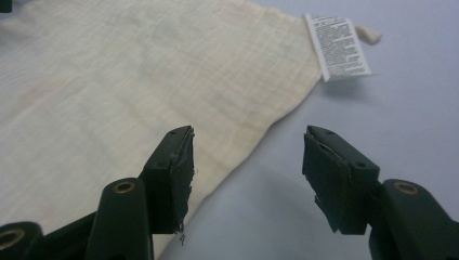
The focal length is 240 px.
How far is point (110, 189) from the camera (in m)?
0.066
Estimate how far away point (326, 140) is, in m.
0.085
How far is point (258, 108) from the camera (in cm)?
15.9
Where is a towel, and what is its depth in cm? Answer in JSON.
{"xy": [134, 81], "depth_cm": 18.2}
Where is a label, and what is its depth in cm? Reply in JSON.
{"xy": [339, 46], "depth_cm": 18.2}
